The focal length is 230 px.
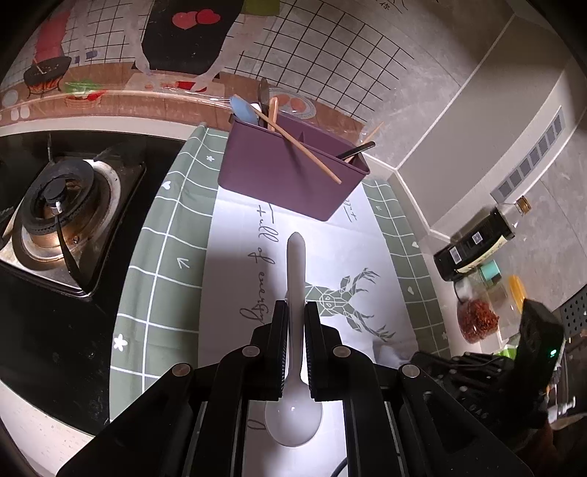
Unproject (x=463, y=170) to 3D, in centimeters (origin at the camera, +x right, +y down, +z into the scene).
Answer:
(32.8, -15.0, 32.8)

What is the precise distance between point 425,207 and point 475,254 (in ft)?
0.495

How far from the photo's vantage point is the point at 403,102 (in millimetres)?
358

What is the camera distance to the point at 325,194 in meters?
0.304

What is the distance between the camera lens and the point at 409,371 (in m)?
0.062

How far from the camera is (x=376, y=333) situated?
0.883 ft

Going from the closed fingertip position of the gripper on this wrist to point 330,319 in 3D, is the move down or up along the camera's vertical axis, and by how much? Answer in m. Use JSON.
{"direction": "down", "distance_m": 0.049}

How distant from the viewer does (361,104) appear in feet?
1.208

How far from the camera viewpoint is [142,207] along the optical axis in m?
0.220

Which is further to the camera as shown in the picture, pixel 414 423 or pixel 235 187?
pixel 235 187

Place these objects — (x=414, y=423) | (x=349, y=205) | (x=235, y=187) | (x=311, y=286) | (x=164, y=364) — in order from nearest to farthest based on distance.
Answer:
(x=414, y=423) < (x=164, y=364) < (x=311, y=286) < (x=235, y=187) < (x=349, y=205)

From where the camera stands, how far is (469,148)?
0.312 metres

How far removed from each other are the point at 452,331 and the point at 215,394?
46.5cm

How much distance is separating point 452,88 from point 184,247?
58.9cm

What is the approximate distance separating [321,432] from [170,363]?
0.524 ft

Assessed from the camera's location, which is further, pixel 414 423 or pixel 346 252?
pixel 346 252

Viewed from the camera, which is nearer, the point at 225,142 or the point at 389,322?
the point at 389,322

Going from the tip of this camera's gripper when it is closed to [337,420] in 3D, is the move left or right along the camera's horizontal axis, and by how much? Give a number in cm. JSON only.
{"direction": "right", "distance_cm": 4.5}

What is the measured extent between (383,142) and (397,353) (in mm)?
430

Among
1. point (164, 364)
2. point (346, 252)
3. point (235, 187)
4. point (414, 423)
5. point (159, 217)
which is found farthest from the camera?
point (346, 252)

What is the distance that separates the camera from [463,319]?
0.359m

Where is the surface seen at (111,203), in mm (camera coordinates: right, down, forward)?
(-216, -53, 198)

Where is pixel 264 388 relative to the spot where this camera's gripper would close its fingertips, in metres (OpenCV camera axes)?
(-0.010, 0.012, -0.066)

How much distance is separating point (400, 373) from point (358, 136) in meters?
0.476

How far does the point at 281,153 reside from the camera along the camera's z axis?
25.2cm

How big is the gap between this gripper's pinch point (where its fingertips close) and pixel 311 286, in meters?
0.142

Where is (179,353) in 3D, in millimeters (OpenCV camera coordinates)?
(-101, 92, 164)
